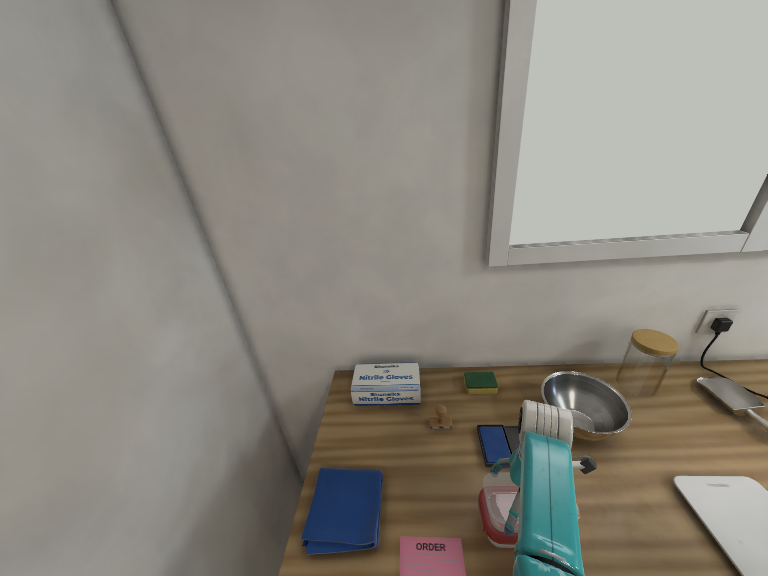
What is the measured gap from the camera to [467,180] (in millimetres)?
751

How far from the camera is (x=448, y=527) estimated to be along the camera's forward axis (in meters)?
0.646

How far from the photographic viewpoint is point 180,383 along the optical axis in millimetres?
751

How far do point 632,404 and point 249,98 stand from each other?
1294 millimetres

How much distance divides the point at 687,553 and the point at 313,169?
44.30 inches

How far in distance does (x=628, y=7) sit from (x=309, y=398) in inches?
54.16

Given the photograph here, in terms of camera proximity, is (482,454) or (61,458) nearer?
(61,458)

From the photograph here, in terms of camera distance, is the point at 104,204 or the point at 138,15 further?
the point at 138,15

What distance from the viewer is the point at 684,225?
76.5 cm

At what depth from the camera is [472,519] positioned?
0.655 meters

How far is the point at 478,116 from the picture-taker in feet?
2.238

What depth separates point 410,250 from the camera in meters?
0.851

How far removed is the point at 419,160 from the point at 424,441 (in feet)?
2.426

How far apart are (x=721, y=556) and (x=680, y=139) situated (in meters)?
0.848

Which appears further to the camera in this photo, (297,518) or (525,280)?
(525,280)

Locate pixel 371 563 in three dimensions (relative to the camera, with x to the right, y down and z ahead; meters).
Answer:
(-0.025, 0.556, 0.606)

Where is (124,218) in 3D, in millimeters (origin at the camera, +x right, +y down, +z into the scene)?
(-542, -145, 627)

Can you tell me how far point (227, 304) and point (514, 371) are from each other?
96.9cm

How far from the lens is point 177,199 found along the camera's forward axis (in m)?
0.773

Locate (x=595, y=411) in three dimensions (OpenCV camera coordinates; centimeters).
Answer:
(58.7, 34.3, 83.3)

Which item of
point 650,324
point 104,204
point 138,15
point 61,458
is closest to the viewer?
point 61,458

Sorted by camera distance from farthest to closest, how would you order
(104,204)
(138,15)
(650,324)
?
1. (650,324)
2. (138,15)
3. (104,204)

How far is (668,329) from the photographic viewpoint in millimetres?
928
